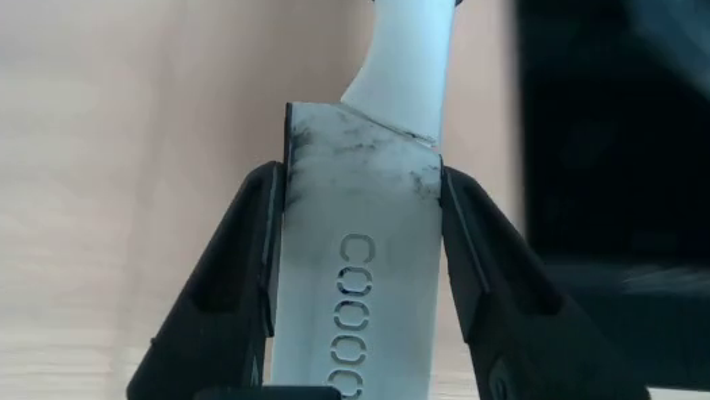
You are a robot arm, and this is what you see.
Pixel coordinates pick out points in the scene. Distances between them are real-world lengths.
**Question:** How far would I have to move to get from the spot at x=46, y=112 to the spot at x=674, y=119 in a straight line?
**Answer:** 33.1 cm

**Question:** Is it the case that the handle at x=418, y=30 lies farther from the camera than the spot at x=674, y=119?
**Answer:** No

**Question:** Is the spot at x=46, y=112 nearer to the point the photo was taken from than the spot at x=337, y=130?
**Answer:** No

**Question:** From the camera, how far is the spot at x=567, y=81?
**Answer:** 24.1 cm

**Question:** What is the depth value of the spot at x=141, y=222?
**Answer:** 21.2 cm

